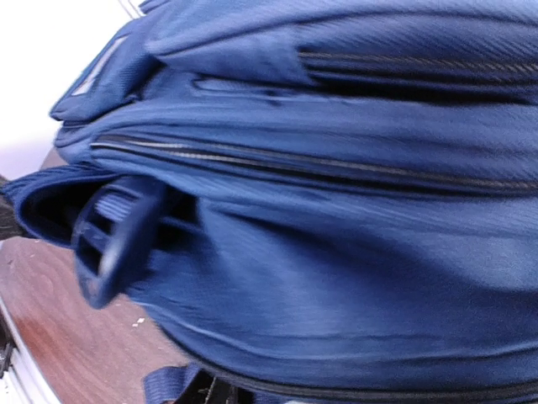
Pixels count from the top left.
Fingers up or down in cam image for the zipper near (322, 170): Up
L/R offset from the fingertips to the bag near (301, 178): 0.3 cm to the right
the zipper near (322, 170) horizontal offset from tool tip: 0.7 cm to the right
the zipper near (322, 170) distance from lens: 4.7 cm
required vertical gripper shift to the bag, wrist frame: 7.1 cm up
